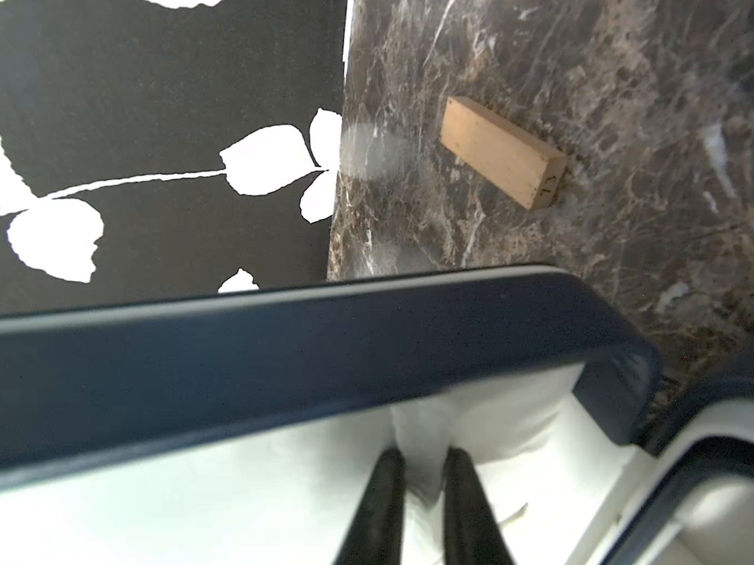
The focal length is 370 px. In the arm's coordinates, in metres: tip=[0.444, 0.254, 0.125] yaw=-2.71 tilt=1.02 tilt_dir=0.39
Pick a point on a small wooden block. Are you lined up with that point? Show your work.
Small wooden block: at (524, 165)
Going straight down, the gripper lands at: (653, 328)
Gap right in the picture: about -0.062 m
Gap up in the picture: about 0.051 m
Picture right, in the arm's axes = (cos(yaw), sin(yaw)) = (cos(-2.71), sin(-2.71)) = (-0.908, -0.418)
Picture up, in the arm's axes = (-sin(yaw), cos(yaw)) = (0.418, -0.908)
Move = gap right * picture right + gap up * picture up = -0.062 * (-0.908, -0.418) + 0.051 * (0.418, -0.908) = (0.078, -0.020) m
New position = tip + move = (0.444, 0.254) + (0.078, -0.020) = (0.522, 0.234) m
Distance to move = sqrt(0.078^2 + (-0.020)^2) = 0.081 m
Lined up (within 0.02 m)? 0.081 >= 0.02, so no
